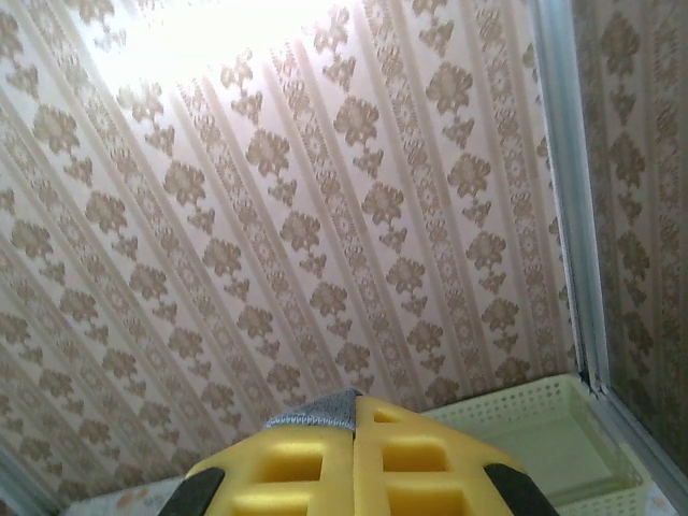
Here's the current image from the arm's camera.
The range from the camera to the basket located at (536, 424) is 27.9 inches.
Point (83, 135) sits 24.3 inches from the camera.
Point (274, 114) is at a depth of 24.0 inches.
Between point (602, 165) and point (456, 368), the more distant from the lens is point (456, 368).
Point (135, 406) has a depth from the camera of 32.8 inches.
